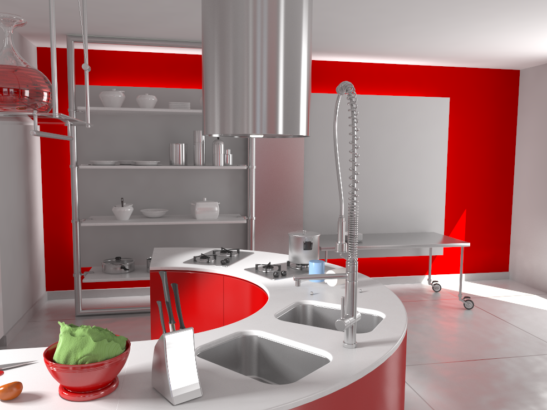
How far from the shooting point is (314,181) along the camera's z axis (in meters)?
5.34

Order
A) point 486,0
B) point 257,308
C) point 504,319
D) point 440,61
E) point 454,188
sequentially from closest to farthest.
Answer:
point 257,308 → point 486,0 → point 504,319 → point 440,61 → point 454,188

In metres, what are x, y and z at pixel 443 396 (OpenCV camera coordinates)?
(1.09, 1.23, 3.17)

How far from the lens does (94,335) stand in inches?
51.7

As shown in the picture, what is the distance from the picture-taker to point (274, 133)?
266cm

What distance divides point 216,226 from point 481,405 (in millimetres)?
3015

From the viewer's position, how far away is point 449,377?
136 inches

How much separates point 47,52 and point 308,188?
3.00 metres

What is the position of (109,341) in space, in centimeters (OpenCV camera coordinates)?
(-45, 37, 134)

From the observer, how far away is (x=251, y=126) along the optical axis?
2.64m

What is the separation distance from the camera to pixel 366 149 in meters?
5.42

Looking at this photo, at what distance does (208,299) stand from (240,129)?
1001 millimetres

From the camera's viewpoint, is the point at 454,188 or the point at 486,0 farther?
the point at 454,188

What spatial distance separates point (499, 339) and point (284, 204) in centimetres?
238

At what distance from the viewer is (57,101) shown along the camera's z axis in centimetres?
112

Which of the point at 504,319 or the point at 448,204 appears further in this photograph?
the point at 448,204

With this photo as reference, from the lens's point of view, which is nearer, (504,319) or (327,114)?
(504,319)

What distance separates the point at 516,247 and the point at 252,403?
569 centimetres

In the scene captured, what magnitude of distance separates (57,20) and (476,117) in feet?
15.3

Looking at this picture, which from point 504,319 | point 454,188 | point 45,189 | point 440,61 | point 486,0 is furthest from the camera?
point 454,188

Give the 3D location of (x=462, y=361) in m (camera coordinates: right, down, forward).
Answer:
(1.43, 1.18, 3.73)

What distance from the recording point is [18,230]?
4331mm

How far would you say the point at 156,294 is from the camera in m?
2.92
